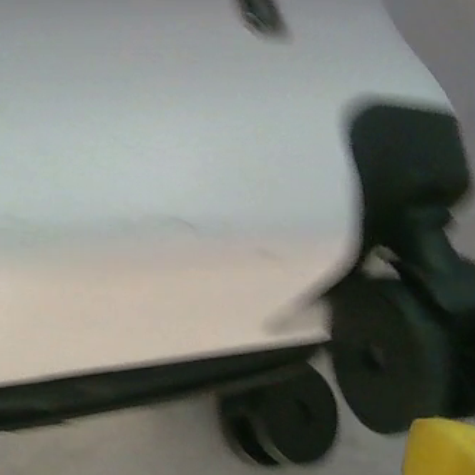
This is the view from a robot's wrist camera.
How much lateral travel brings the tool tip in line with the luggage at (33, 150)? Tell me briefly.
For the luggage at (33, 150): 3.2 cm to the left.
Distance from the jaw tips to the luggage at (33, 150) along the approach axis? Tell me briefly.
6.0 cm more.
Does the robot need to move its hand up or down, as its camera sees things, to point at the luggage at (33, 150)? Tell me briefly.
The gripper should go up.
